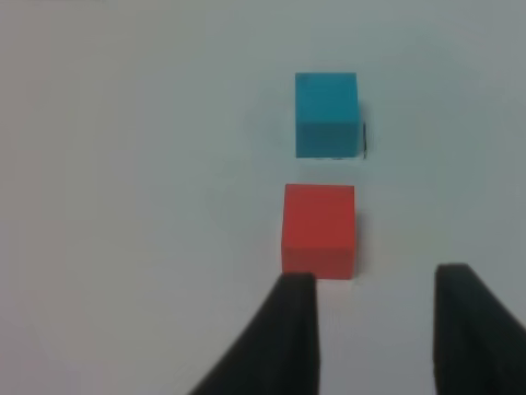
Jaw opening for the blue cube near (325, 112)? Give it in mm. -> Maybe 41 mm.
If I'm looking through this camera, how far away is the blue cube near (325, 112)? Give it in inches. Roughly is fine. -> Depth: 16 in.
